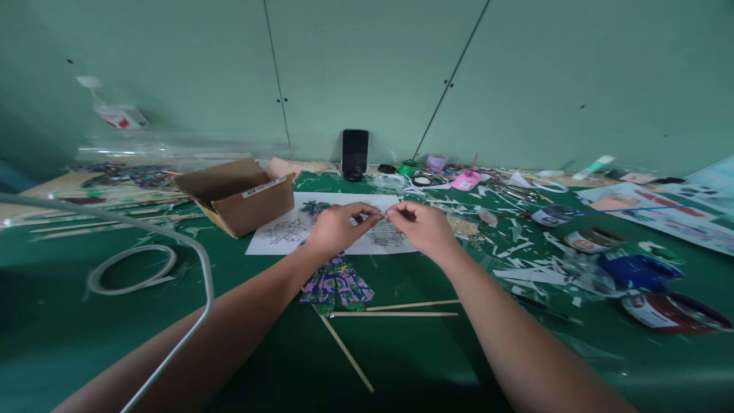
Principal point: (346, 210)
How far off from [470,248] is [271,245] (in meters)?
0.358

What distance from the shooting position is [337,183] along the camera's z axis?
49.3 cm

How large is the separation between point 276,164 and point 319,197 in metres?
0.128

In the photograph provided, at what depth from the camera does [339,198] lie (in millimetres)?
434

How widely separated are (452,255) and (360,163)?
413 millimetres

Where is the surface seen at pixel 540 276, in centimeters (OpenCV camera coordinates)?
(32.0, 14.4, 30.6)

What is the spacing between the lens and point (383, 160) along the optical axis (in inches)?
24.03

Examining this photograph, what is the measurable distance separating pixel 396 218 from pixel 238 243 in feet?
0.872

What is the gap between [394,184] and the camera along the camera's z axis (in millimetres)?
512

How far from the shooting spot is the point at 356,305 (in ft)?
0.795

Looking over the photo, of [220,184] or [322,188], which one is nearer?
[220,184]

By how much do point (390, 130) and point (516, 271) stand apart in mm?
513

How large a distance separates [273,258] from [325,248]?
0.106 m

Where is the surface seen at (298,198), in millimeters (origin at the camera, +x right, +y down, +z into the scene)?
(-105, -35, 418)

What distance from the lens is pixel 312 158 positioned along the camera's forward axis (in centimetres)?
60.0

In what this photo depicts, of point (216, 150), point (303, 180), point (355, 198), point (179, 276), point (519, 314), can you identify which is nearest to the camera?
point (519, 314)

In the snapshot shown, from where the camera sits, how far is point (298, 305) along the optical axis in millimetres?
238

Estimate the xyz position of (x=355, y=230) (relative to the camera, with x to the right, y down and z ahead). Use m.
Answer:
(0.014, 0.037, 0.260)

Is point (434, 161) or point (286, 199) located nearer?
point (286, 199)

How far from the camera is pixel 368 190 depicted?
0.479m

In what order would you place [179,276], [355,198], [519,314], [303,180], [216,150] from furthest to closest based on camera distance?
1. [216,150]
2. [303,180]
3. [355,198]
4. [179,276]
5. [519,314]

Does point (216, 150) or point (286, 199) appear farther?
point (216, 150)

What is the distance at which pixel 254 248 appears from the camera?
0.308m
